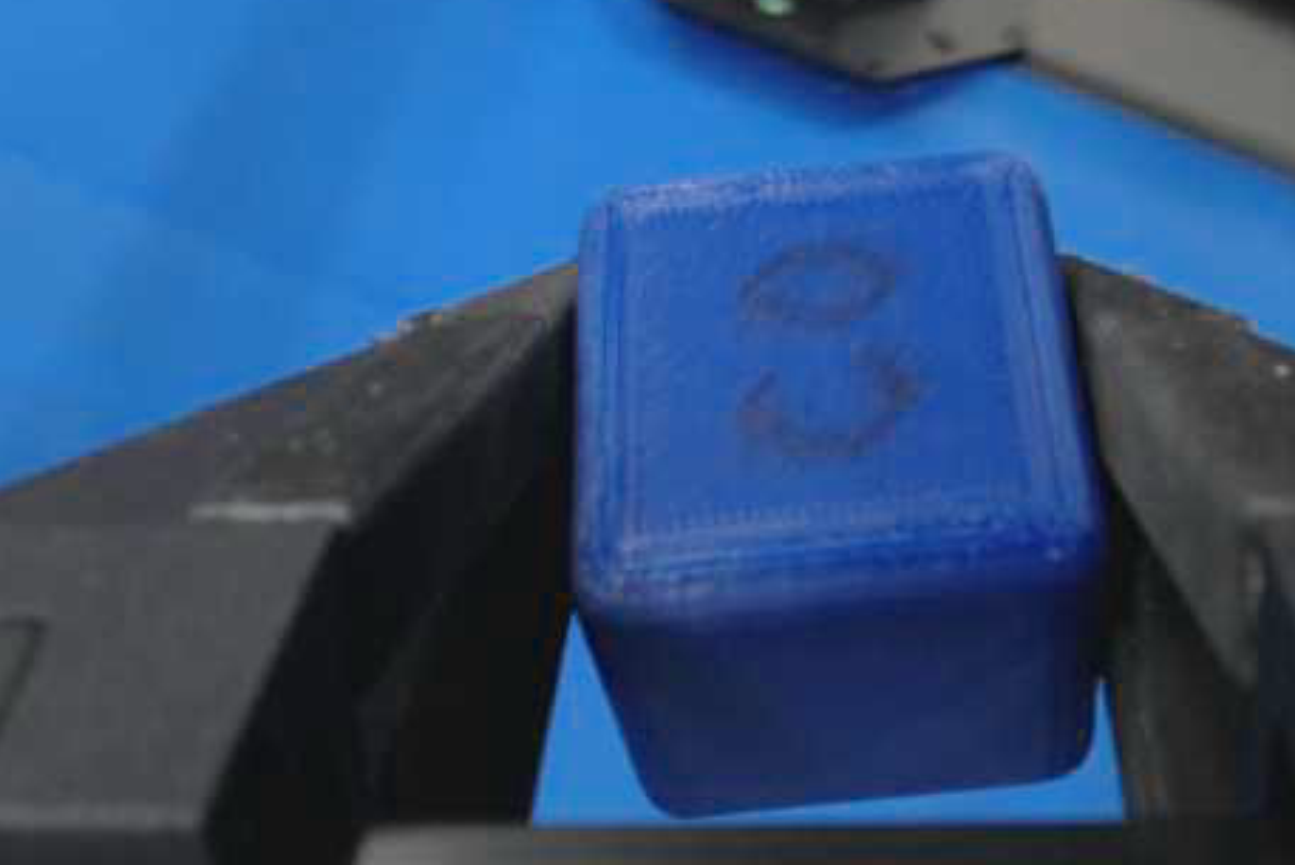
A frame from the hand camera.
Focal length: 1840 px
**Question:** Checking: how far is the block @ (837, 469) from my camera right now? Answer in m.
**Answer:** The camera is 0.120 m from the block @ (837, 469).

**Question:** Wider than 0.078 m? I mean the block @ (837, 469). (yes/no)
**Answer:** No

